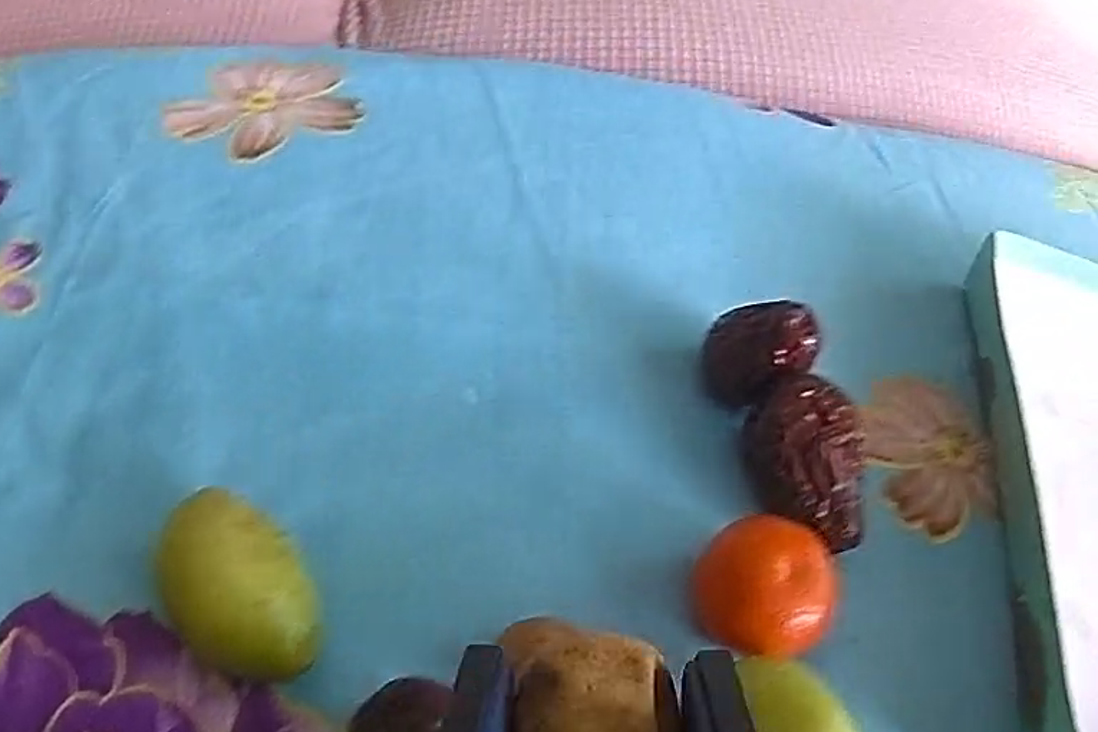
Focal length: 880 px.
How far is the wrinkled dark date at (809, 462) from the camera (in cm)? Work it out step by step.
True size ~ 3.6 cm
Edge pixels: (744, 462), (863, 462)
Size in the image = 863 - 744 = 119 px
Distance from the camera = focal length * true size / size in the image = 880 * 3.6 / 119 = 26.6 cm
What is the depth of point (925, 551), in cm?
26.5
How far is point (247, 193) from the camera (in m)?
0.308
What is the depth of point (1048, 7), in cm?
58.6
